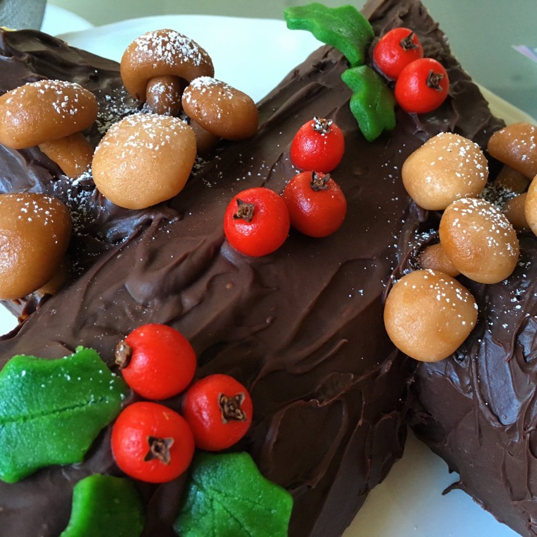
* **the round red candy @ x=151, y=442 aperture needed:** 1.7 cm
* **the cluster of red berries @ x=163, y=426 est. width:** 3.2 cm
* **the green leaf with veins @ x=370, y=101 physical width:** 1.3 cm
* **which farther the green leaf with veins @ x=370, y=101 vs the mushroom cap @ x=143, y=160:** the green leaf with veins
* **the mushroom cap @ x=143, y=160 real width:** 2.3 cm
